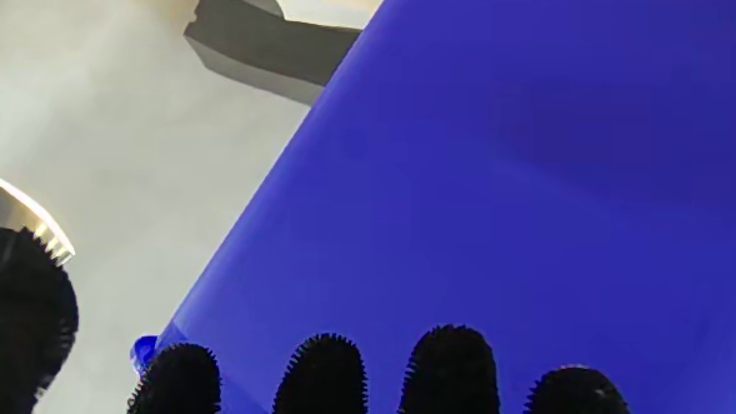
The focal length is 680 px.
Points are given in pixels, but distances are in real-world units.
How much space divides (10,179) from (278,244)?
2.251ft

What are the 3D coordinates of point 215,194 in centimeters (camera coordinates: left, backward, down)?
(16.7, -72.9, -1.3)

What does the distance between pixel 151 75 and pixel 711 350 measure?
705 mm

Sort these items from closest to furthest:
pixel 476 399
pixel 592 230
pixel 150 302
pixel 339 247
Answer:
pixel 476 399, pixel 592 230, pixel 339 247, pixel 150 302

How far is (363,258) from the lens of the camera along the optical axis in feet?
0.890

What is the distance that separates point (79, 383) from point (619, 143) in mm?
674

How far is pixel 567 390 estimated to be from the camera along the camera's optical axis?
0.125 meters

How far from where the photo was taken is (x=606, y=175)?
247mm

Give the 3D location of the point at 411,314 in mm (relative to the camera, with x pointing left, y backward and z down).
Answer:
(-15, -257, 40)

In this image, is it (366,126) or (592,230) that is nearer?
(592,230)

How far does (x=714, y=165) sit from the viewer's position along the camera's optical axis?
0.237 m

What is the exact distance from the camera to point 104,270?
75.5 centimetres

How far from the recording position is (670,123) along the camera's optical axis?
0.804 ft

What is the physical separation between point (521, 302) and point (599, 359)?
0.098 ft

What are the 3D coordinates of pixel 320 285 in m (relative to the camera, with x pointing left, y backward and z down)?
(0.020, -0.274, 0.032)

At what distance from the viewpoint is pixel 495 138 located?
26.5 cm

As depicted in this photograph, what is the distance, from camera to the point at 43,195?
31.80 inches

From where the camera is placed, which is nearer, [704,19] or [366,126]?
[704,19]

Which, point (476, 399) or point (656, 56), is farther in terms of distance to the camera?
point (656, 56)

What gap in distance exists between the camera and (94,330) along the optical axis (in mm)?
739

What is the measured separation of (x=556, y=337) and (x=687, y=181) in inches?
2.45

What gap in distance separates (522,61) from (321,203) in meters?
0.091

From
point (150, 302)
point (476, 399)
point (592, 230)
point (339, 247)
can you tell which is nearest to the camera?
point (476, 399)
